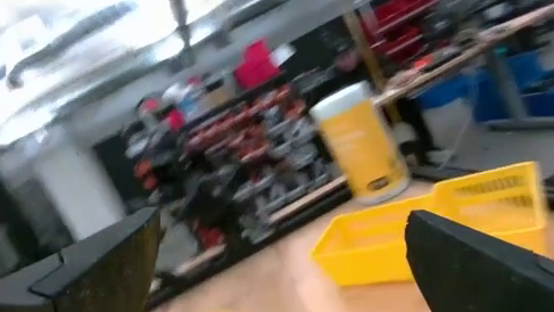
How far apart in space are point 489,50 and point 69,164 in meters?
4.036

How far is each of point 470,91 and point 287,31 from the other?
7.448ft

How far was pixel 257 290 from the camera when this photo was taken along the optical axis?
23.75 inches

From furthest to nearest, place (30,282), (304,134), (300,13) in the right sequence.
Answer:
(300,13) → (304,134) → (30,282)

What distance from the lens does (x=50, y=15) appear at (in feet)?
11.764

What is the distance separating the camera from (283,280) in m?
0.596

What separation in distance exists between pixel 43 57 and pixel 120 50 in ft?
2.552

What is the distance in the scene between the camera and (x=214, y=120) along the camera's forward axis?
7.827 feet

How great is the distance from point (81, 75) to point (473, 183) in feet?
13.817

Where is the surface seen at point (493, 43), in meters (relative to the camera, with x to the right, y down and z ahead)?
(1.349, -0.704, 2.436)

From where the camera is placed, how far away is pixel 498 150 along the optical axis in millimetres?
2669

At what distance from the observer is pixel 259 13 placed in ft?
14.697

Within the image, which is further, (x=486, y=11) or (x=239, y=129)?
(x=486, y=11)

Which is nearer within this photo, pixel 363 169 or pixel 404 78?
pixel 363 169

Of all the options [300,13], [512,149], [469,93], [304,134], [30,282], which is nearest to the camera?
[30,282]

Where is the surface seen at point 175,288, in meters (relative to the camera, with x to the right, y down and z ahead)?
(-0.210, 0.273, 0.740)

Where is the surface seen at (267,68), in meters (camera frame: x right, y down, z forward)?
(-0.063, -0.544, 2.316)

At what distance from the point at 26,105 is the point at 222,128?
2.659 meters

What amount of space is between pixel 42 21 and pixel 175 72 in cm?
143.9

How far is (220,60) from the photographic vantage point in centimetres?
437.2

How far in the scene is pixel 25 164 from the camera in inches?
148.22

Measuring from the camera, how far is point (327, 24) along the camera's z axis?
4.703 meters

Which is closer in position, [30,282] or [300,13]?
[30,282]
